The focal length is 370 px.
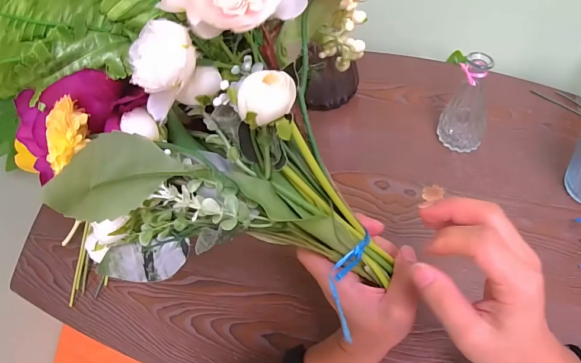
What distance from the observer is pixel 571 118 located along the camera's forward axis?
472mm

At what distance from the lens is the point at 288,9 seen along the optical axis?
139mm

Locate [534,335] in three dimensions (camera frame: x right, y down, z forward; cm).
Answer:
(14.0, 8.7, 16.3)

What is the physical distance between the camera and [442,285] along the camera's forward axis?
192 millimetres

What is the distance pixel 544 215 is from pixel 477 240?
32.3 cm

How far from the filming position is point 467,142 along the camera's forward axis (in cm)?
45.8

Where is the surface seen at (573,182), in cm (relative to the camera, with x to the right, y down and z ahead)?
(37.3, -1.5, 38.3)

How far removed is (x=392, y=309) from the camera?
24.4 cm

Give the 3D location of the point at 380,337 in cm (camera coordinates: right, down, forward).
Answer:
(6.7, 12.0, 25.8)

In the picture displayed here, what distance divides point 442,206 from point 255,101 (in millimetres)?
125

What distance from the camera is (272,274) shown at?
418mm

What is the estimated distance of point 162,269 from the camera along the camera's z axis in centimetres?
23.0

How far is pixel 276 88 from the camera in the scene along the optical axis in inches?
6.26

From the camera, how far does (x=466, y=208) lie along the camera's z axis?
0.194 meters

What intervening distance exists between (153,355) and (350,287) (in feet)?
0.953
